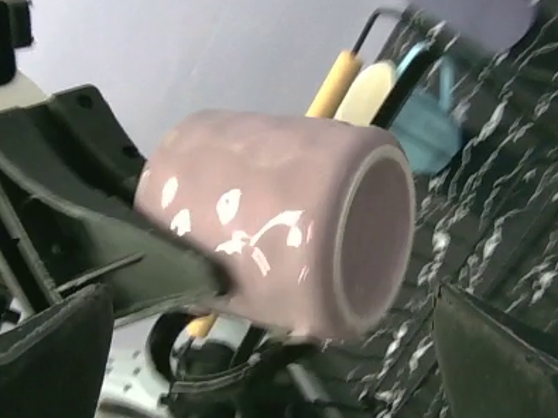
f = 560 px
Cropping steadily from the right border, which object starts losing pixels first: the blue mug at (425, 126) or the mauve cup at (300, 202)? the blue mug
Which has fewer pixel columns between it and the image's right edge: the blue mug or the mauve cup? the blue mug
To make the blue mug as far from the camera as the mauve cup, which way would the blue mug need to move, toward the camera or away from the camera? toward the camera
